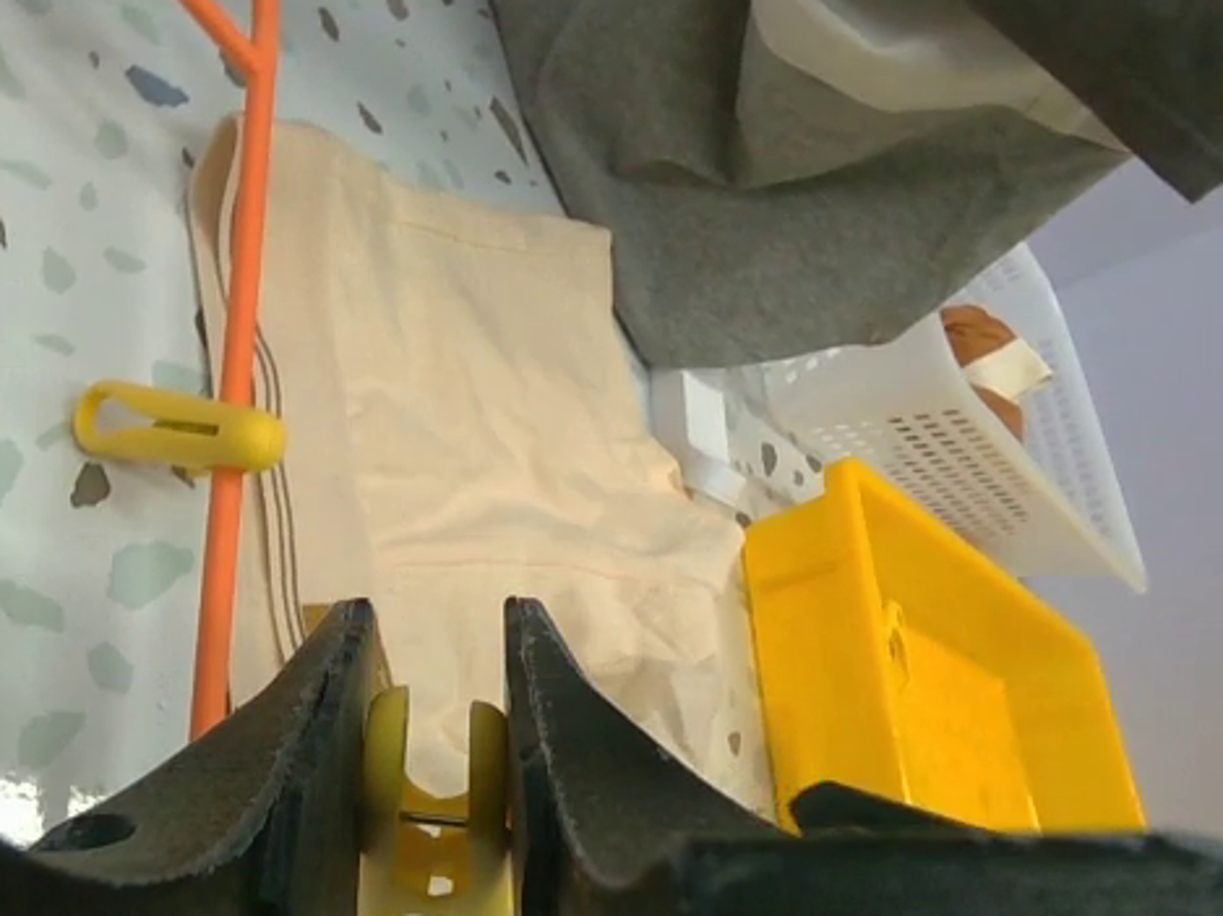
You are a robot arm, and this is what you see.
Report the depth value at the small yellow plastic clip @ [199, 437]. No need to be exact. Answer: The camera is 21 cm from the small yellow plastic clip @ [199, 437].
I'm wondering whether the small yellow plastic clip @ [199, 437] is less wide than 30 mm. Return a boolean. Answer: true
